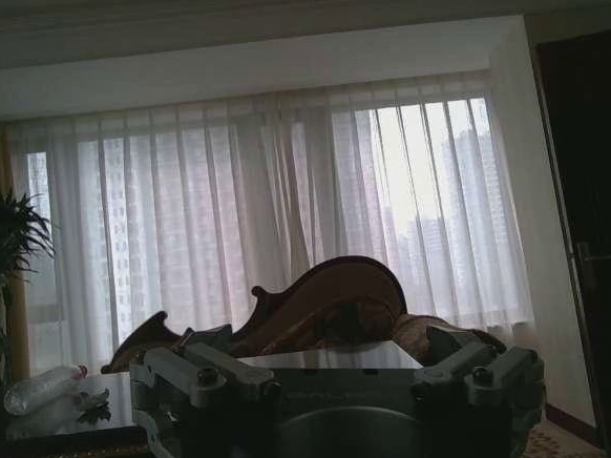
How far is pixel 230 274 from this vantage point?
2.860m

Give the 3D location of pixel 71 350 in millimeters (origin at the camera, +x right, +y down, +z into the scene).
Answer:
(-1608, 837, 2803)

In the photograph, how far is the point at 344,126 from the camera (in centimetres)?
301.5

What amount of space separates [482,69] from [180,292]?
274.8cm

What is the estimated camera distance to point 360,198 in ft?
9.695

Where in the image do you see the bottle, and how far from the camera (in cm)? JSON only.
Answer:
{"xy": [43, 388], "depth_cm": 77.7}

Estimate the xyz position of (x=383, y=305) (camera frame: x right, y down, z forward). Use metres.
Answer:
(0.390, 0.378, 2.021)

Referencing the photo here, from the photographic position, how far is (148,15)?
208.2 centimetres

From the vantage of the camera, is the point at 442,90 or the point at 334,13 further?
the point at 442,90

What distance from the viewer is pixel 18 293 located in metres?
2.757

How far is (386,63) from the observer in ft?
8.334

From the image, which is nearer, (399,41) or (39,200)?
(399,41)

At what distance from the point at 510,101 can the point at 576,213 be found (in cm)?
80.4

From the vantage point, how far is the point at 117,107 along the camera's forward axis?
278.8 centimetres

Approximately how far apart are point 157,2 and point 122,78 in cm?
49.9

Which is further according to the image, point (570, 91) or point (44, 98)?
point (44, 98)

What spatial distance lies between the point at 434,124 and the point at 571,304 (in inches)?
61.91

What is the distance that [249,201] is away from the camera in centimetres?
292.3
